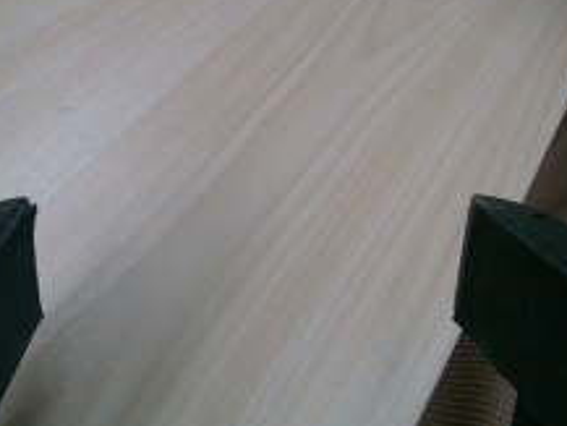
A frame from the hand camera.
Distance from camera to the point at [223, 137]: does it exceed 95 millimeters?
Yep.
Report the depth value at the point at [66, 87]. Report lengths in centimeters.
The depth is 14.9 centimeters.
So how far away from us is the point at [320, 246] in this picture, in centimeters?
Approximately 16.3 centimeters.
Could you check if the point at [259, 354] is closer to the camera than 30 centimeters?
Yep.
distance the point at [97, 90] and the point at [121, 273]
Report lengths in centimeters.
I'd say 5.3 centimeters.
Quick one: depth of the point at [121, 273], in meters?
About 0.136 meters from the camera.
